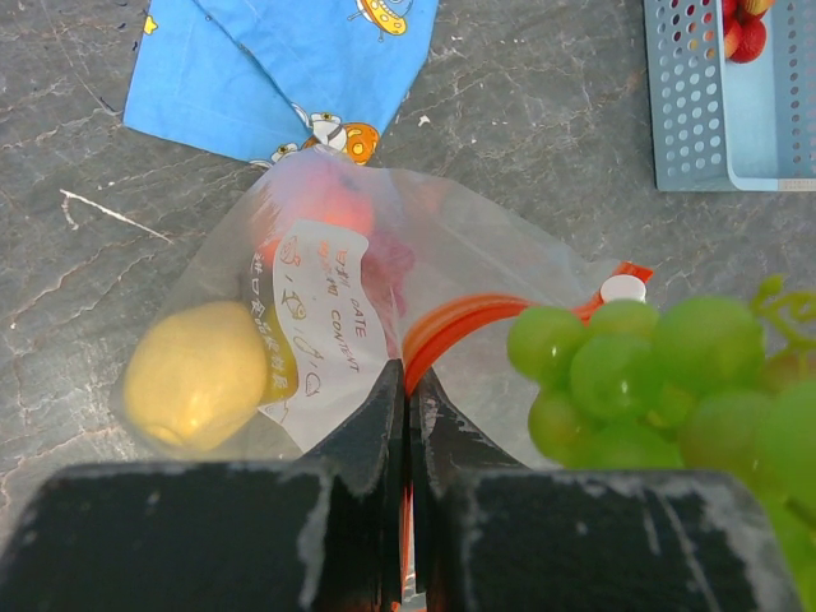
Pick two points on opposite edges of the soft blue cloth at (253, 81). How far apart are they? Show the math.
Physical size ≈ 18.8 cm
Opposite edges: (131, 81), (411, 81)
Apparent size = 411 − 131 = 280 px
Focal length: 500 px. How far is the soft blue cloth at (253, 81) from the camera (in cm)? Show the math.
Distance from the camera = focal length × physical size / apparent size = 500 × 18.8 / 280 = 33.6 cm
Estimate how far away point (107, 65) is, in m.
0.312
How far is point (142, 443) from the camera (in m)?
0.322
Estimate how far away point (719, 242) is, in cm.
52.9
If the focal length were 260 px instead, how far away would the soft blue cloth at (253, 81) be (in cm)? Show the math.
Distance from the camera = focal length × physical size / apparent size = 260 × 18.8 / 280 = 17.5 cm
